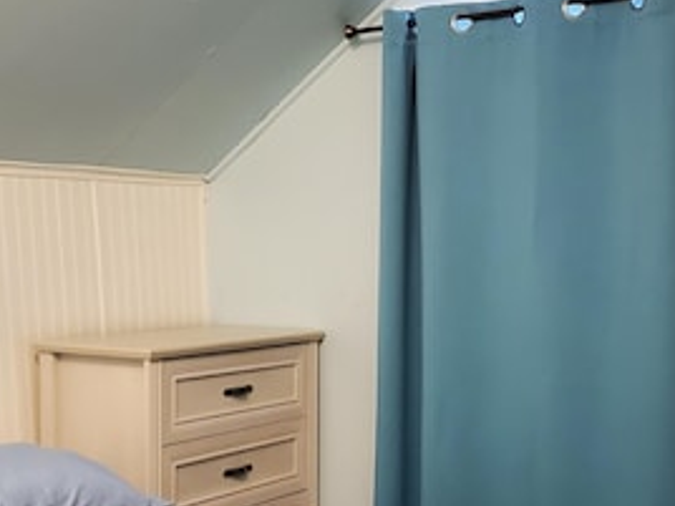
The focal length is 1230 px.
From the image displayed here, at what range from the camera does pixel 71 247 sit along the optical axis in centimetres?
330

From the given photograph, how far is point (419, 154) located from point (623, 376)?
2.66ft

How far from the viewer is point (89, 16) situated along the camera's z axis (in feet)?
9.26

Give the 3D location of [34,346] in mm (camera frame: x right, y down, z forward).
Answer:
(-775, 238, 3128)

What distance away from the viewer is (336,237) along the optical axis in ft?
11.7

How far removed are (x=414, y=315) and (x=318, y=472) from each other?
58 centimetres

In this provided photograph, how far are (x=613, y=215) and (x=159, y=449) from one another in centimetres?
124

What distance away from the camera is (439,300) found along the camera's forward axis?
10.6 feet

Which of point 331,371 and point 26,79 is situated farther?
point 331,371

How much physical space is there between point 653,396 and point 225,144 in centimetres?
146

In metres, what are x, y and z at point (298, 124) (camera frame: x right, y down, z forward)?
(-0.11, -0.37, 3.62)

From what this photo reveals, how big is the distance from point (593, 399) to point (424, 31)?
106cm

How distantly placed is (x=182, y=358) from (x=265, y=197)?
2.49 feet

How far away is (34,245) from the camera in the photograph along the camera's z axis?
318 cm

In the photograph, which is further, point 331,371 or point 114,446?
point 331,371

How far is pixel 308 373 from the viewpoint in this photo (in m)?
3.54

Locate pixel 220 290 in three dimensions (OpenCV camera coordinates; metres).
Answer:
(-0.36, 0.12, 3.76)

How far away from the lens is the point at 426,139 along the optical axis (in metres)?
3.29

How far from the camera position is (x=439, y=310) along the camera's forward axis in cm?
325

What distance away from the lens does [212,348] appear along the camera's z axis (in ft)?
10.3

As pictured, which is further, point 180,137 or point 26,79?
point 180,137
